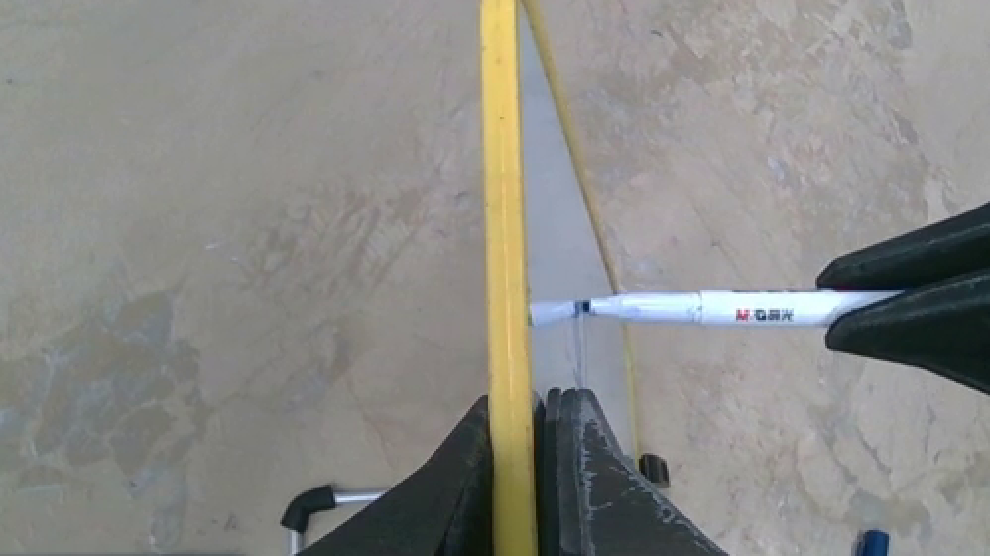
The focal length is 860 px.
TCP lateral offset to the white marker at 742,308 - right by 1.9 inches
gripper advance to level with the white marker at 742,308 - 2.3 inches
